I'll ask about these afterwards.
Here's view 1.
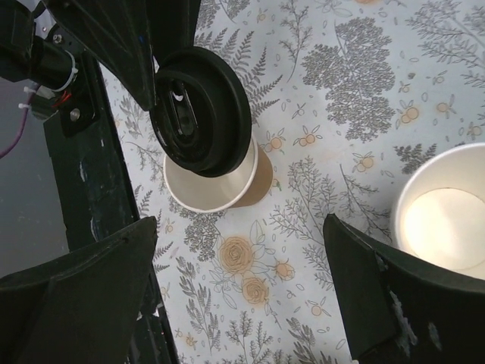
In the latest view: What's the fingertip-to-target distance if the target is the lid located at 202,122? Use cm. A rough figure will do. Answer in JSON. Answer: {"estimate_cm": 7}
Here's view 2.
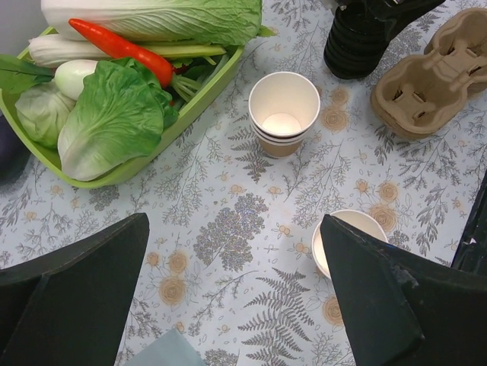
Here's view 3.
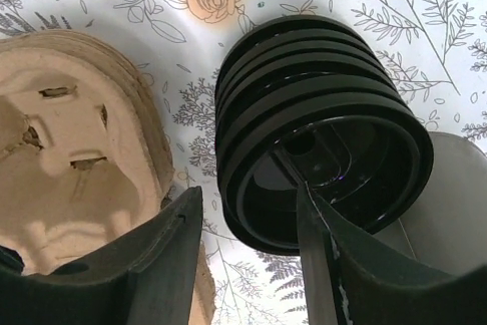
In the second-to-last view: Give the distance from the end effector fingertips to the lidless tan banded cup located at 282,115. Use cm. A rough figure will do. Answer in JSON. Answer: {"estimate_cm": 33}
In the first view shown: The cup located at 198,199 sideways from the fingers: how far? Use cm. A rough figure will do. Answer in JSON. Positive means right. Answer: {"right_cm": -4}
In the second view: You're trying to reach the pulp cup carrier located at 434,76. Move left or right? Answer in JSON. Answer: {"estimate": "right"}
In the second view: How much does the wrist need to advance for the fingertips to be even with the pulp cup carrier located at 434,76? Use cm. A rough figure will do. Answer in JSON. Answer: {"estimate_cm": 30}
